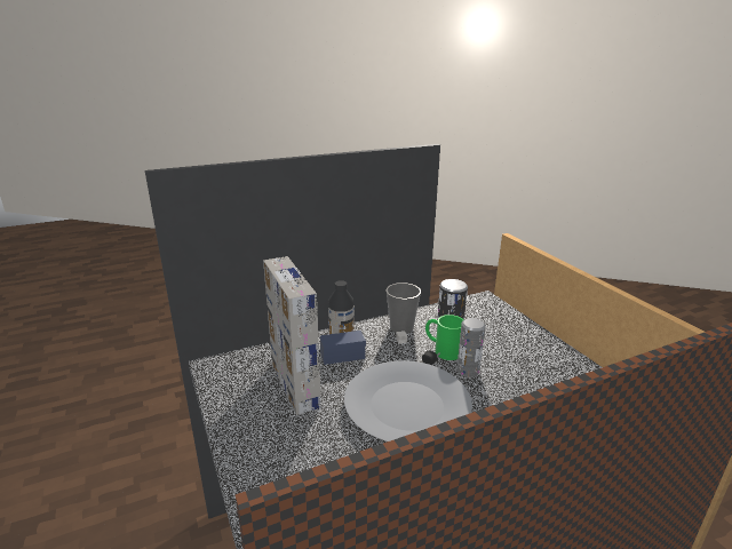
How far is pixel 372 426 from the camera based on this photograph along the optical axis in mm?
1003

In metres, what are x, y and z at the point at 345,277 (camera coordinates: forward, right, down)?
(1.729, -0.069, 0.010)

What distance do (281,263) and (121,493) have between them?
1510 millimetres

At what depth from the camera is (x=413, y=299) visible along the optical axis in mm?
1283

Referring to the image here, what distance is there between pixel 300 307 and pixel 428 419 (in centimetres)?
35.7

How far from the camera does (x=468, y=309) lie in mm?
1458

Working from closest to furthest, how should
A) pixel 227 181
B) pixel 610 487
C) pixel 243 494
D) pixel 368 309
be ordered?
pixel 243 494, pixel 610 487, pixel 227 181, pixel 368 309

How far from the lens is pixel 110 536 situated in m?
1.826

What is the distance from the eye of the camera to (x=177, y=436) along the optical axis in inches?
89.85

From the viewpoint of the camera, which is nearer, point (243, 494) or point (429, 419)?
point (243, 494)

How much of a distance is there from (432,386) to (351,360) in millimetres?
212

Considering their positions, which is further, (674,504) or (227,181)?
(227,181)

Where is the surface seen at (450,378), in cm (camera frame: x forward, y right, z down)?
(113.5, 19.0, 23.3)

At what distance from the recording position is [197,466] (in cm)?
212.7

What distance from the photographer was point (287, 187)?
1.510 m

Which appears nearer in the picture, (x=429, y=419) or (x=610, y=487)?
(x=610, y=487)

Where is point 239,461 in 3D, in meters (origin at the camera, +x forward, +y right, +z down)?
(0.935, -0.235, 0.347)

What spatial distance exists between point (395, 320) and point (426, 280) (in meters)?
0.596

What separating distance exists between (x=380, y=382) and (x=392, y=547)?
0.534 metres

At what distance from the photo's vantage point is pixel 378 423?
1017 mm

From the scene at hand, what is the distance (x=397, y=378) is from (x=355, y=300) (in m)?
0.657

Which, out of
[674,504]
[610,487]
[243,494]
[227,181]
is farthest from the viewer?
[227,181]

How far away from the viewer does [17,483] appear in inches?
80.26
